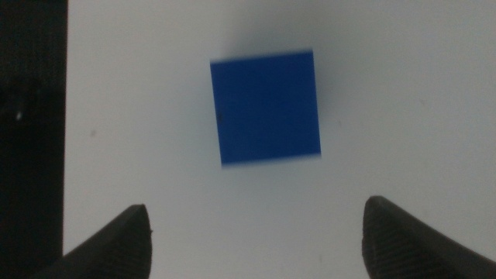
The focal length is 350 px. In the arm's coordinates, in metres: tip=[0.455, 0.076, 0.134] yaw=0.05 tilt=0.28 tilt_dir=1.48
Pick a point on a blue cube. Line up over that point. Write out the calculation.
Blue cube: at (264, 85)
Spot straight below the gripper: (248, 172)
Error right in the image ≈ 0.008 m
Error up in the image ≈ 0.052 m
Image right, in the arm's axes = (cos(yaw), sin(yaw)) = (cos(0.05), sin(0.05)) = (0.999, 0.050)
Image up, in the arm's axes = (-sin(yaw), cos(yaw)) = (-0.050, 0.999)
Move = error right · image right + error up · image up = 0.008 · (0.999, 0.050) + 0.052 · (-0.050, 0.999) = (0.005, 0.052) m
Target = tip + move = (0.455, 0.076) + (0.005, 0.052) = (0.460, 0.128) m
Length of the move = √(0.005² + 0.052²) = 0.052 m
Lined up before moving (within 0.02 m)? 0.052 ≥ 0.02, so no
